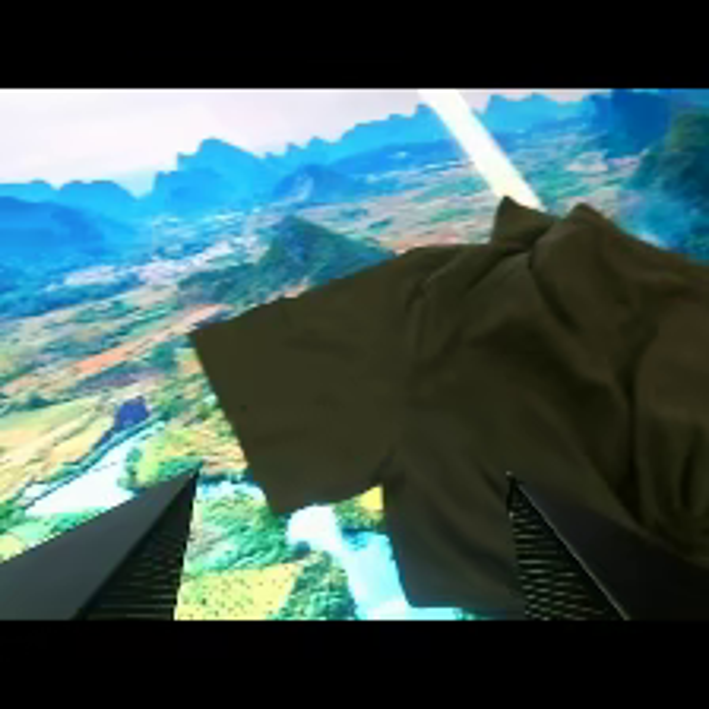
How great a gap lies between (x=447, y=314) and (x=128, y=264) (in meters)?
0.254

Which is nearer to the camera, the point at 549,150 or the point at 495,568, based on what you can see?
the point at 495,568

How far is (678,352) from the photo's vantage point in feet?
1.683

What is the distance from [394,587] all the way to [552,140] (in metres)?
0.465

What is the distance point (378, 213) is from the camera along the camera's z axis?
25.69 inches

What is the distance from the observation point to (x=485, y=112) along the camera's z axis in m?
0.736

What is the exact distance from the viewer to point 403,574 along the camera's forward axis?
1.528ft

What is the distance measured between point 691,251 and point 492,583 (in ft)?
1.216

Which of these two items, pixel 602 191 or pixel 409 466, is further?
pixel 602 191

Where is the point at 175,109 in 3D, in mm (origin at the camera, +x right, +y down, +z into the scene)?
(-142, -237, 698)

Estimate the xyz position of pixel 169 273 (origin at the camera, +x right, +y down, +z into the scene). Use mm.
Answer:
(-127, -74, 601)

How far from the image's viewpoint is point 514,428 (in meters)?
0.495

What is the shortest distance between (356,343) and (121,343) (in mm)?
173

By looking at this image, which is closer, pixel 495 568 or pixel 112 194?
pixel 495 568

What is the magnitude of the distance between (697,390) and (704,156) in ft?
1.110

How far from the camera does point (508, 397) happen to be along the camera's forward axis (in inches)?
20.07

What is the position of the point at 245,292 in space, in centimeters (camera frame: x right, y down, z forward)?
(-6.7, -5.8, 59.6)

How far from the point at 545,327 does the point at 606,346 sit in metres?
0.043

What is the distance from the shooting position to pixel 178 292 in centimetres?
59.1

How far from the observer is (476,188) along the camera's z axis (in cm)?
67.8

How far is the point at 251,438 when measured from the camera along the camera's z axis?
0.521m
